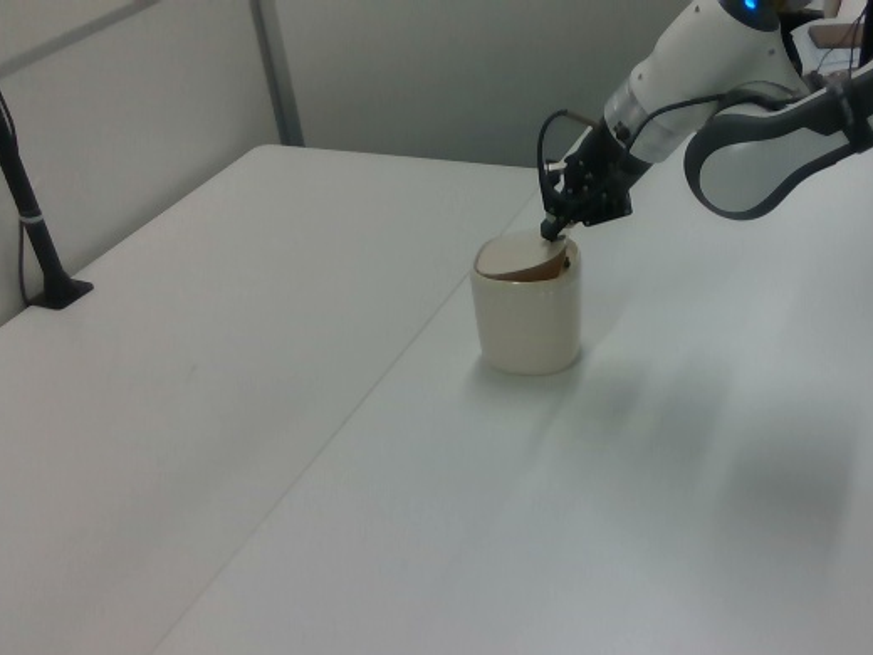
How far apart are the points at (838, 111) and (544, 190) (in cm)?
35.7
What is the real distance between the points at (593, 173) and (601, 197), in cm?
5.0
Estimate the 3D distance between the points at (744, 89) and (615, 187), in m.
0.18
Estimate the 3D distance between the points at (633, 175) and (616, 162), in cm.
2.7
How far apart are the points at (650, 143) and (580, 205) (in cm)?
14.6
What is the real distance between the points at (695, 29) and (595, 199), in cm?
23.9
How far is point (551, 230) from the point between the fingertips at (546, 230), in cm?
1.8
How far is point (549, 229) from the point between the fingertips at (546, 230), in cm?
2.0
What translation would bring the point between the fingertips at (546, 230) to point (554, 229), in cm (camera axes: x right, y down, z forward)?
0.9, 0.1, -1.9
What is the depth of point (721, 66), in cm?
95.8
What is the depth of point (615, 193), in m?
1.15
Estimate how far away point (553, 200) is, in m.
1.15
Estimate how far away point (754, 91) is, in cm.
96.8
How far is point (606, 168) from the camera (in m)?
1.08
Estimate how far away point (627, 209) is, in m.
1.17
